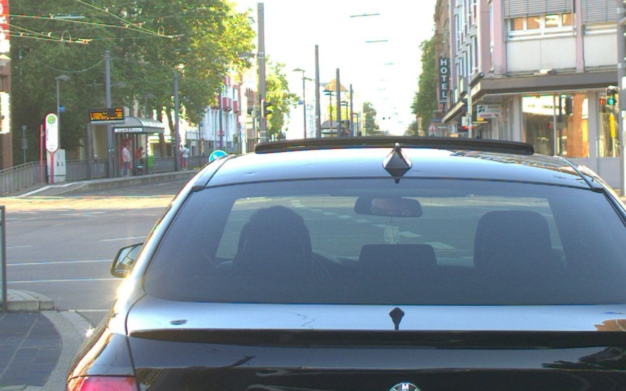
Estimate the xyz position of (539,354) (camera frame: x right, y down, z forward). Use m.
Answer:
(0.49, 0.34, 3.90)

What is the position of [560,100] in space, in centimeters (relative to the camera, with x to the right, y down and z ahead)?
(966, -367, 7096)

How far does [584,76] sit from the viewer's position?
2297 inches

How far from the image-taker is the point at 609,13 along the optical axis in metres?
57.9

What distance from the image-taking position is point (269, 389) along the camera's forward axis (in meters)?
3.79

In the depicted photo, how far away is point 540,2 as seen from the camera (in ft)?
197

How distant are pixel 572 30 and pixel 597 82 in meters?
2.25

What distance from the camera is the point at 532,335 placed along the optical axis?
393 cm

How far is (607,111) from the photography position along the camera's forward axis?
58932 mm

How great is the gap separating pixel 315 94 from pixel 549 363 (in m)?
72.6

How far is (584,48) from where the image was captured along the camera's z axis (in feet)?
193

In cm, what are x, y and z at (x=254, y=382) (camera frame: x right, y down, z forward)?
(-13, 42, 407)

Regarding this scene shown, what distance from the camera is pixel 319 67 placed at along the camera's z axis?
2999 inches

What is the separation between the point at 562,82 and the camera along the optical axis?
193ft

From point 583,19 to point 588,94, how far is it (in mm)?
4147
